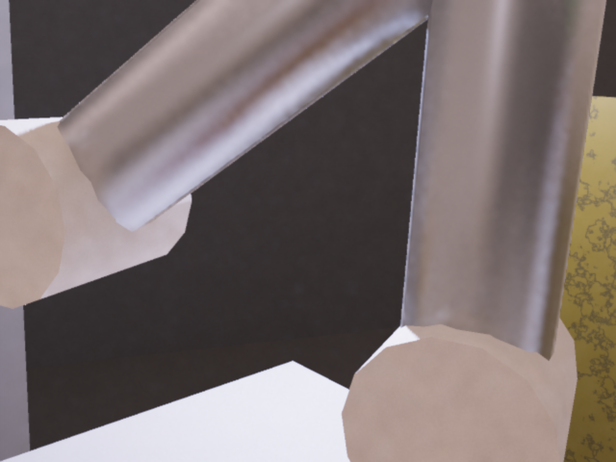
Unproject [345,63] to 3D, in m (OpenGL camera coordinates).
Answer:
(0.018, 0.082, -0.321)

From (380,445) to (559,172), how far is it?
0.498ft

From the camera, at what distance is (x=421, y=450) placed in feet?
1.02

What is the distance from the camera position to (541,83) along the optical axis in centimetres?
27.8

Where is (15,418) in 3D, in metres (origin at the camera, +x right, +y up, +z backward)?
(-0.915, -0.586, -2.072)

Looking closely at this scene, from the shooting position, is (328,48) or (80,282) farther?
(80,282)

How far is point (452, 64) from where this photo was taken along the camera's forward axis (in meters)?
0.29

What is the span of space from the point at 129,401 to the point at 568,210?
2411 mm

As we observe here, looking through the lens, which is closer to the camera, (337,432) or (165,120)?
(165,120)

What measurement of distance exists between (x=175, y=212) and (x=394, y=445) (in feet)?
0.65

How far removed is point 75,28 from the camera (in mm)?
2483

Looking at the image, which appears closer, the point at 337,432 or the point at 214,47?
the point at 214,47

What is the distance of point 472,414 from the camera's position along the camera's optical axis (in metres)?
0.29

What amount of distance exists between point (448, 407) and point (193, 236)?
2.61 m

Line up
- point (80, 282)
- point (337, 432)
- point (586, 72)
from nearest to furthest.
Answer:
point (586, 72) < point (80, 282) < point (337, 432)

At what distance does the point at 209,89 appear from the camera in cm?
32.1

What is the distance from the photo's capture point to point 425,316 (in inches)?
12.52

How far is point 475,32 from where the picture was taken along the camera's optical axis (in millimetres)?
281

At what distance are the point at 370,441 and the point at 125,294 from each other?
2.61 metres

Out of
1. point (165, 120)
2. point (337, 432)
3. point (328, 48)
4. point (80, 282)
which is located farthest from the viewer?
point (337, 432)

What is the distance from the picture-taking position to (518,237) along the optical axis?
29.3 centimetres

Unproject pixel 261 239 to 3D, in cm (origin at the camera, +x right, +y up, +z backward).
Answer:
(-21.0, -3.7, -297.5)

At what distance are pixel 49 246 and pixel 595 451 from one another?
726 millimetres
